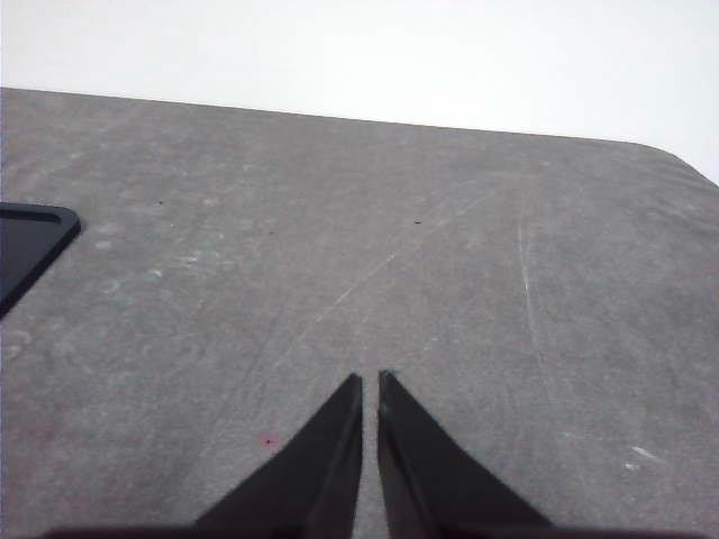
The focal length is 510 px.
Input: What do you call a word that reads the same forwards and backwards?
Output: a palindrome
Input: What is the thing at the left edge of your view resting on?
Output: a grey, scuffed surface
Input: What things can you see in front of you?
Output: A mostly bare grey surface, part of a flat black object with a rounded corner, and two dark gripper fingers.
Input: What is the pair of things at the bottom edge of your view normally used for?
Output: They are used for grasping and holding objects.
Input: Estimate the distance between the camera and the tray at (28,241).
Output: Roughly 14.4 inches.
